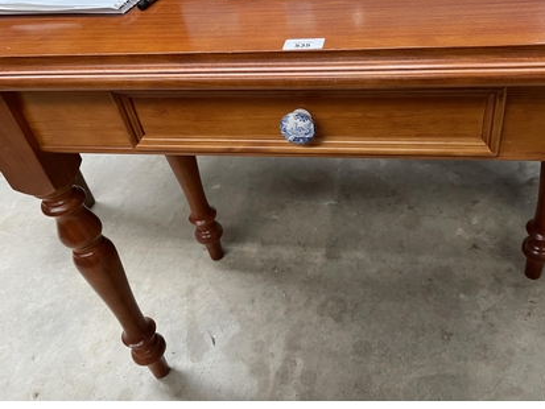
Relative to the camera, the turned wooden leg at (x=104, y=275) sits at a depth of 95.2 cm.
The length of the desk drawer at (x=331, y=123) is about 39.1 cm.
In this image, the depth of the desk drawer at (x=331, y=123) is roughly 73.5 cm.
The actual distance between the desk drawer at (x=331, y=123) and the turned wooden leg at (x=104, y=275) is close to 42.8 cm.
